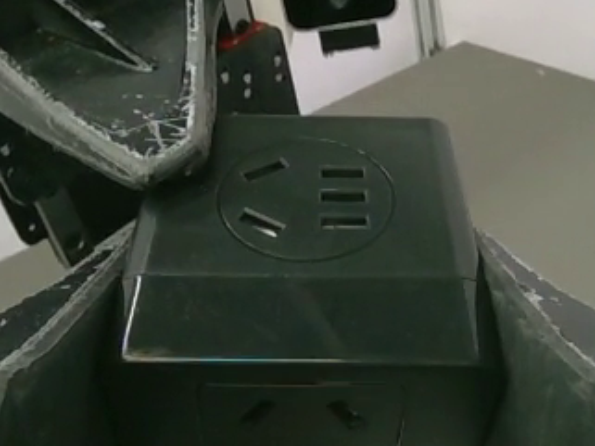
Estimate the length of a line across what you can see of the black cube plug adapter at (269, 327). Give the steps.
Real size ≈ 5.5 cm
Opposite edges: (123, 327), (493, 327)
Size in the image = 493 - 123 = 370 px
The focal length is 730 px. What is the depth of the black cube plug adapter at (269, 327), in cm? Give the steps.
Depth = focal length * real size / size in the image = 730 * 5.5 / 370 = 10.9 cm
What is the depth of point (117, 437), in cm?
11.6
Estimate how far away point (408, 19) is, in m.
1.02
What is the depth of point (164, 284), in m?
0.11
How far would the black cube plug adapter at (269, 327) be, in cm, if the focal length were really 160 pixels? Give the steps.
Depth = focal length * real size / size in the image = 160 * 5.5 / 370 = 2.4 cm
